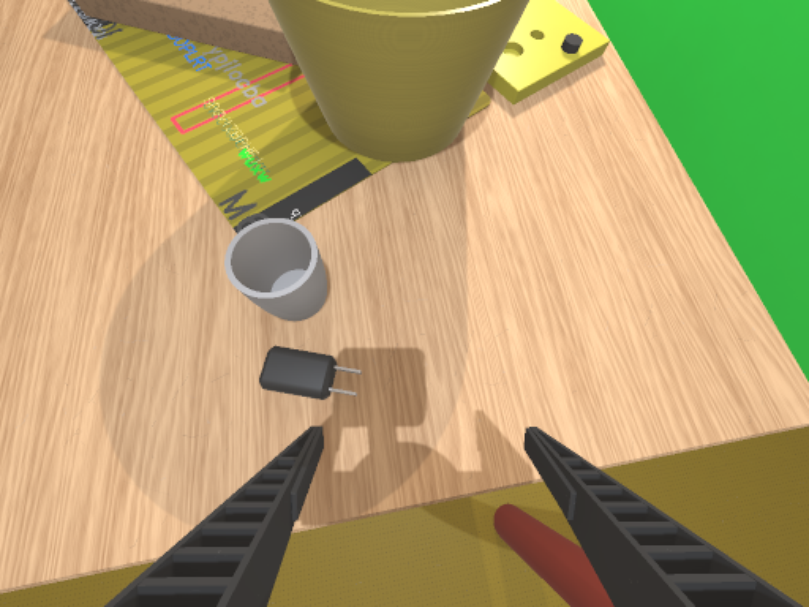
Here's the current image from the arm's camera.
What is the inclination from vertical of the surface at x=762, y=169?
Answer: 0°
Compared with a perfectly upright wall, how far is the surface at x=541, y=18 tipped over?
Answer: 90°
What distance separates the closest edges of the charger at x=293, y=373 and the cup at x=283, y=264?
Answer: 1.7 cm
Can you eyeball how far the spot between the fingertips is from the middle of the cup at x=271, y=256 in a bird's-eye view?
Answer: 11.5 cm
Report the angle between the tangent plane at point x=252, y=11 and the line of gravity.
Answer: 90°
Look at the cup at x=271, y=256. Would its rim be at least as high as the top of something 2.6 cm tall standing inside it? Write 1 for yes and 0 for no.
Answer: 1
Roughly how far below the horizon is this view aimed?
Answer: 69°
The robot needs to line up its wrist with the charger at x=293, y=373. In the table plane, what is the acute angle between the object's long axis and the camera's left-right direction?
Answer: 10°
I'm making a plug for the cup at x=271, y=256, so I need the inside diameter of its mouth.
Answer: 4.1 cm
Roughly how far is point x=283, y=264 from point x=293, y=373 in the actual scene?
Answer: 7.4 cm
